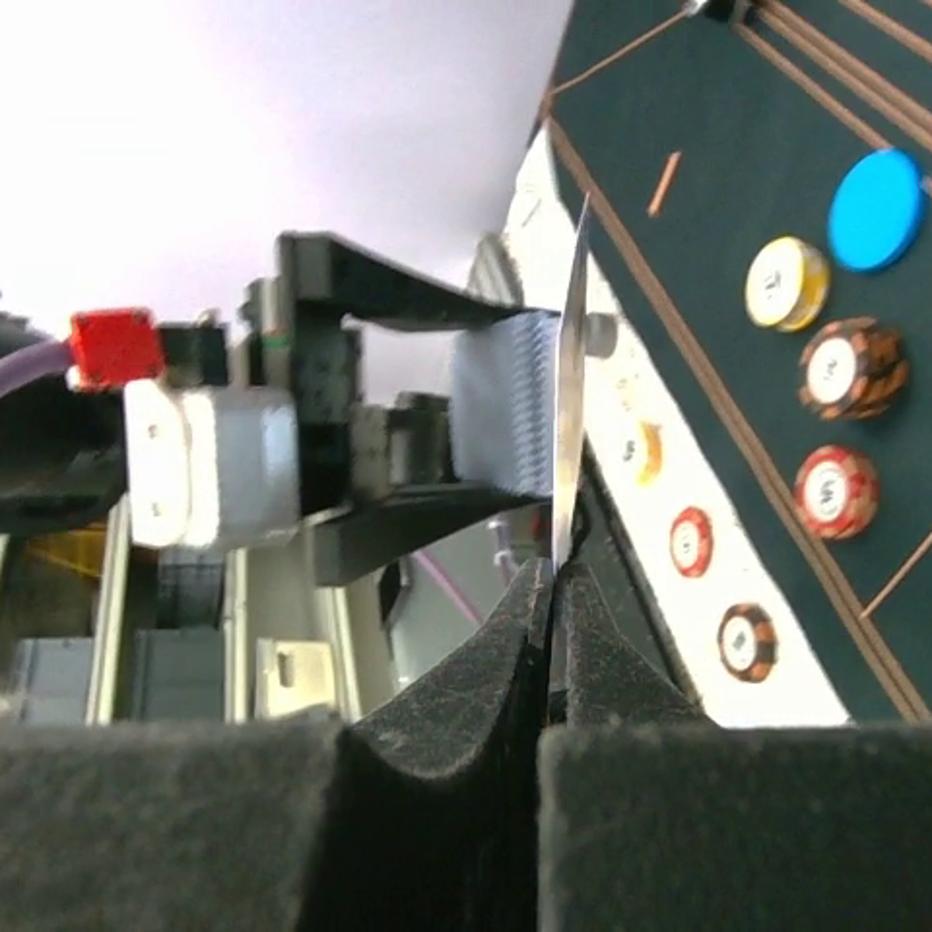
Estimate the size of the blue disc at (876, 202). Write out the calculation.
True size ≈ 5.1 cm
Edges: (876, 152), (876, 268)
Size in the image = 268 − 152 = 116 px
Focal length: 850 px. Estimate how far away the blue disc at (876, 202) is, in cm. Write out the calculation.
Distance = focal length × true size / size in the image = 850 × 5.1 / 116 = 37.4 cm
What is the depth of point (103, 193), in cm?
72.5
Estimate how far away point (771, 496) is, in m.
0.42
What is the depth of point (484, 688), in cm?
8.9
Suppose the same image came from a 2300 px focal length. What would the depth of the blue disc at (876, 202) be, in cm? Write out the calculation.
Distance = focal length × true size / size in the image = 2300 × 5.1 / 116 = 101.1 cm
